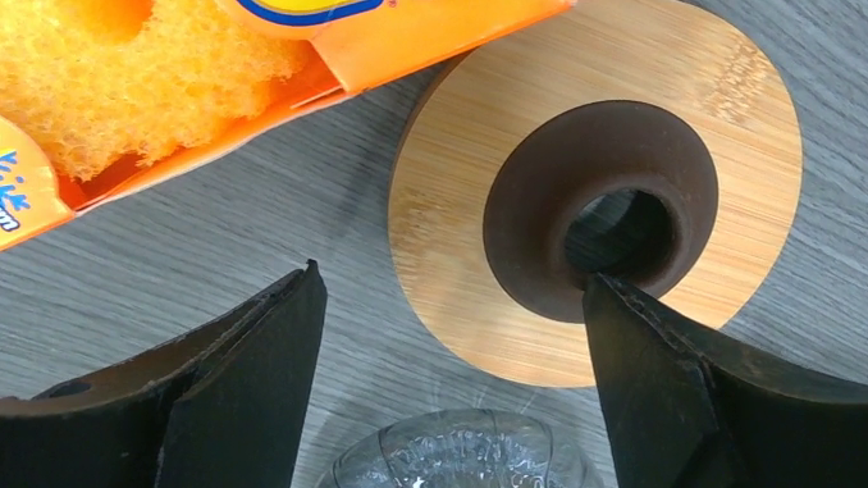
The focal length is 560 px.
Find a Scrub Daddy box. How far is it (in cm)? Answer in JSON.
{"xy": [146, 30], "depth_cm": 9.5}
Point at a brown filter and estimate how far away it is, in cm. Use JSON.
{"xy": [617, 112], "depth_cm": 14.3}
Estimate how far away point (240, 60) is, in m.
0.100
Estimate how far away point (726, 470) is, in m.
0.073
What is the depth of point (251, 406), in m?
0.097
